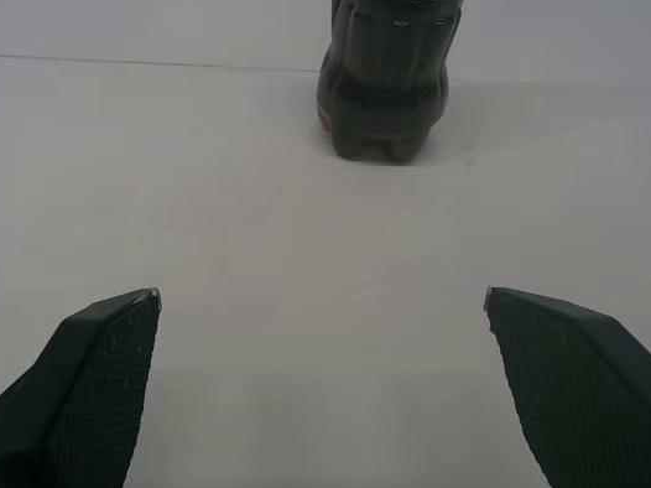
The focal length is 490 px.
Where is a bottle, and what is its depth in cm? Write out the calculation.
Position in the image: (388, 76)
Opposite edges: (328, 47), (445, 63)
Apparent size = sqrt((445 - 328)**2 + (63 - 47)**2) = 118 px
Physical size ~ 4.8 cm
Distance from the camera = focal length * physical size / apparent size = 490 * 4.8 / 118 = 19.9 cm
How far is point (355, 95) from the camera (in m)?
0.200
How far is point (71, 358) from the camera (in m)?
0.067
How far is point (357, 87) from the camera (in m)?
0.198
